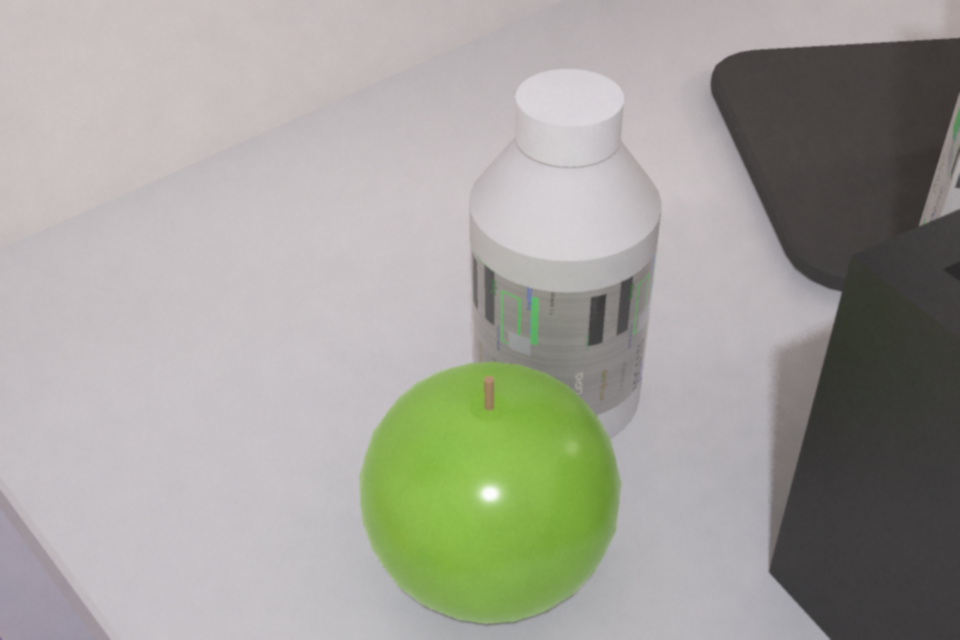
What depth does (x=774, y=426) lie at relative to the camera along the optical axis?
1.261 feet

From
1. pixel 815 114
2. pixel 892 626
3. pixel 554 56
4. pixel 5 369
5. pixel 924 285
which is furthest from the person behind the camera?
pixel 554 56

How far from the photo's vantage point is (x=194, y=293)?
43.8 centimetres

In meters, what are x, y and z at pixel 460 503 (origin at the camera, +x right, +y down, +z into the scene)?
(-0.005, 0.046, 0.288)

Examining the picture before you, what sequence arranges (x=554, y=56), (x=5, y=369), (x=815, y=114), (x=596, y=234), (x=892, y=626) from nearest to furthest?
(x=892, y=626)
(x=596, y=234)
(x=5, y=369)
(x=815, y=114)
(x=554, y=56)

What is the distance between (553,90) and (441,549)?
0.424ft

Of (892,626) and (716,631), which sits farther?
(716,631)

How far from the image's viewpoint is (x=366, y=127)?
20.51 inches

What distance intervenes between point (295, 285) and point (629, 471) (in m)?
0.15

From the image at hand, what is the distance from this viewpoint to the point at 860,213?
1.487 ft

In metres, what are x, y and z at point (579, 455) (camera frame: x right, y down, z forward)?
(0.026, 0.035, 0.299)

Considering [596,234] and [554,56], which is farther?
[554,56]

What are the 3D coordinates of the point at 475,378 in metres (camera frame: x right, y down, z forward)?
(-0.001, 0.016, 0.311)

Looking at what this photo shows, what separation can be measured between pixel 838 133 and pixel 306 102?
0.23 m

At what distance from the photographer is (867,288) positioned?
0.853 feet

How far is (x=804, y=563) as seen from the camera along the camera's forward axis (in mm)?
323

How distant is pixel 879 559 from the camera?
291mm

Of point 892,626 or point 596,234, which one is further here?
point 596,234

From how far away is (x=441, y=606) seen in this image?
11.99 inches

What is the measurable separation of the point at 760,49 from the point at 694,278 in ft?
0.54

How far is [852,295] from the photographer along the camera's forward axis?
0.27 m

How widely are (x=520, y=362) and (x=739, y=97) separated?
0.22 meters

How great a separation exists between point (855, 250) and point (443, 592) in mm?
226
